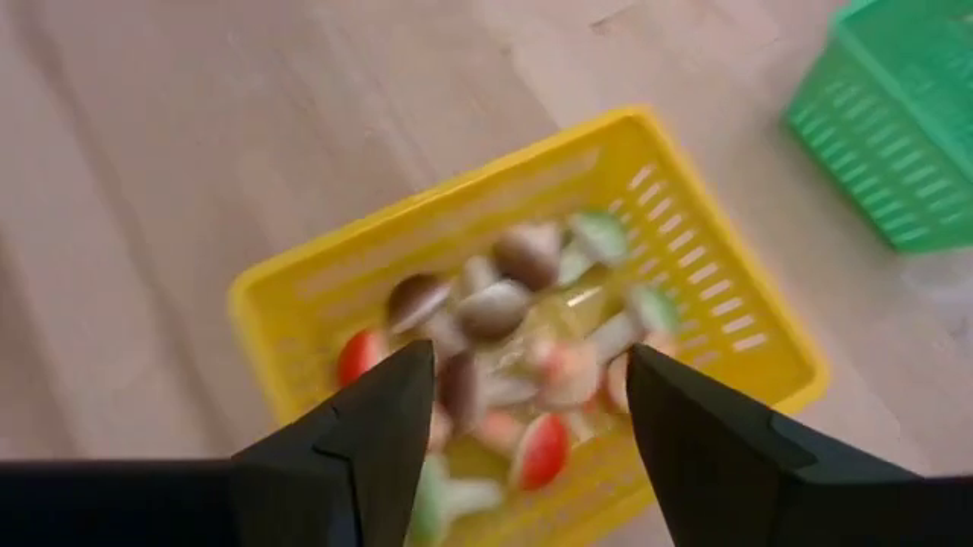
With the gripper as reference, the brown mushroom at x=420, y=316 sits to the left.
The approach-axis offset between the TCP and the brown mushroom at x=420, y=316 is 66 millimeters.
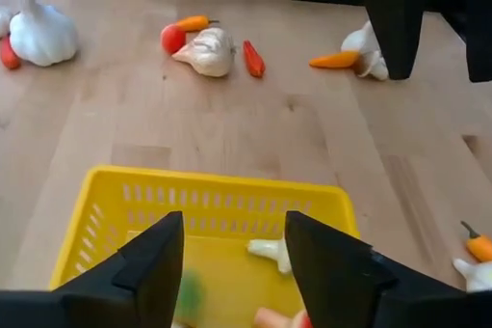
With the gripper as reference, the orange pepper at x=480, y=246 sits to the right.
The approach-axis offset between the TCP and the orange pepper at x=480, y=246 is 95 millimeters.
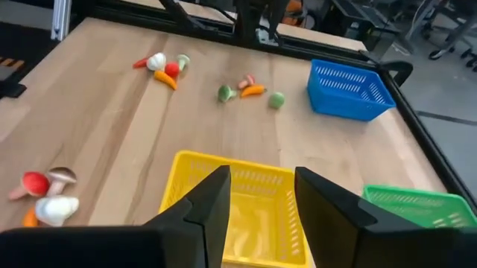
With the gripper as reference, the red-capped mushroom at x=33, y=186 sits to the left.
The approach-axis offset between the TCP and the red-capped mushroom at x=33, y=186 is 129 millimeters.
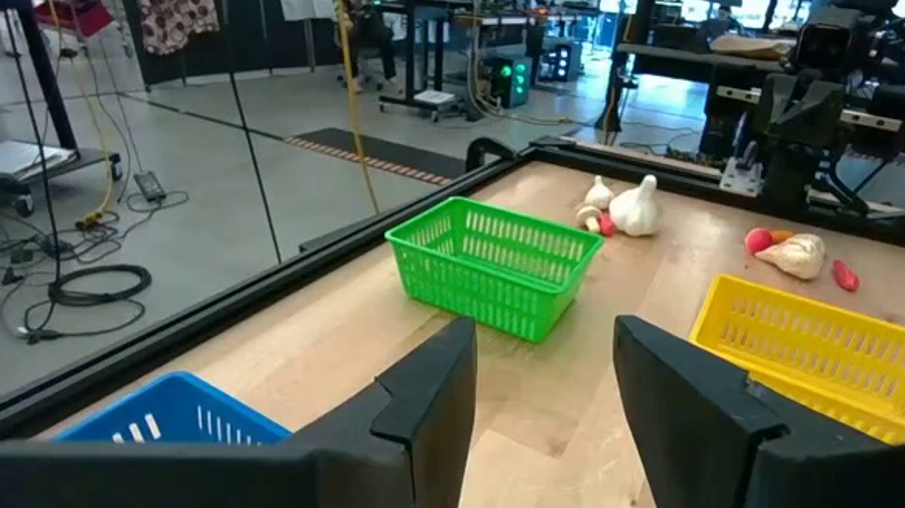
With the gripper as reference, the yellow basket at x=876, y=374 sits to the right.
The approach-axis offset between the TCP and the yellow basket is 205 millimeters.
